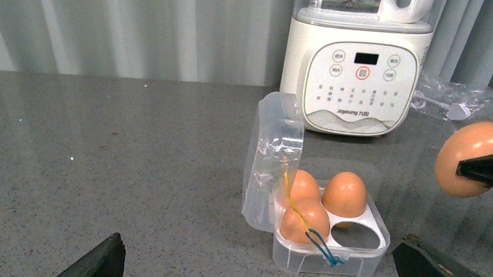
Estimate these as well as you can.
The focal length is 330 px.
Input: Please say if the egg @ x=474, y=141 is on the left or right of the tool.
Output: right
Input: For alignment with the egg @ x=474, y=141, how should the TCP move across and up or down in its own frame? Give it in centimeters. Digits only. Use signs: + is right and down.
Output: 18.3, 3.7
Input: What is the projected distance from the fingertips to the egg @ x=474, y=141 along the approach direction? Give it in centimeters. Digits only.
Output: 16.0
